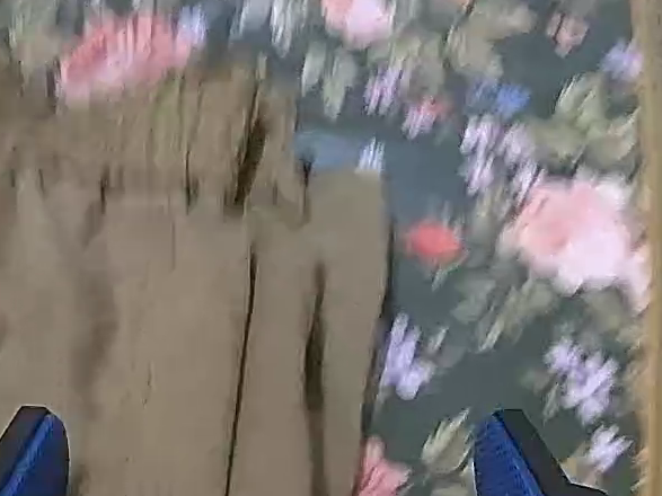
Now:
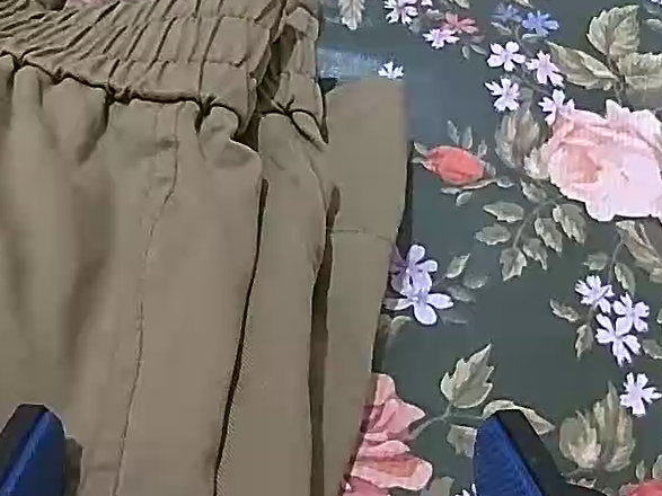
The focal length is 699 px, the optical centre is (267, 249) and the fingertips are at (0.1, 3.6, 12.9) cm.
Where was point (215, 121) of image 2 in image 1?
[203, 209]
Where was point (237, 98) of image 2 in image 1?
[220, 189]
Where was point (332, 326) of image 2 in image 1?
[325, 392]
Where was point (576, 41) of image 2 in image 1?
[545, 115]
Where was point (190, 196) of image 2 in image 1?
[184, 273]
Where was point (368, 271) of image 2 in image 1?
[355, 344]
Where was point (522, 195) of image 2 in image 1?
[492, 273]
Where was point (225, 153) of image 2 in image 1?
[215, 235]
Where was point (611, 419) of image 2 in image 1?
[579, 473]
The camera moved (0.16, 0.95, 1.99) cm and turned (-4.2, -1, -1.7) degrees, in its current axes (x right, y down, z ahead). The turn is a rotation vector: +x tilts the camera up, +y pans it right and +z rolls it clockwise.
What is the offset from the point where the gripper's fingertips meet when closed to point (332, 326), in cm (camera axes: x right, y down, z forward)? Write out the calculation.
Match in image 1: (325, 392)
Lens distortion: too large to triangulate
Depth ~ 15.1 cm
Right of the camera = (x - centre x) * depth / focal length = (332 - 267) * 15.1 / 699 = 1.4 cm
Down from the camera = (y - centre y) * depth / focal length = (326 - 249) * 15.1 / 699 = 1.7 cm
Offset = (right, down, depth) - fingertips = (1.4, 1.7, 15.1) - (0.1, 3.6, 12.9) = (1.3, -1.9, 2.2) cm
If I closed now, would that point be between the fingertips? no
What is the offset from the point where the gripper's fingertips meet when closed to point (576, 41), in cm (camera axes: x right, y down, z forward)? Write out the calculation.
Match in image 1: (545, 115)
Lens distortion: too large to triangulate
Depth ~ 24.3 cm
Right of the camera ~ 12.0 cm
Down from the camera ~ -8.1 cm
Offset = (right, down, depth) - fingertips = (12.0, -8.1, 24.3) - (0.1, 3.6, 12.9) = (11.9, -11.7, 11.4) cm
If I closed now, would that point be between the fingertips? no
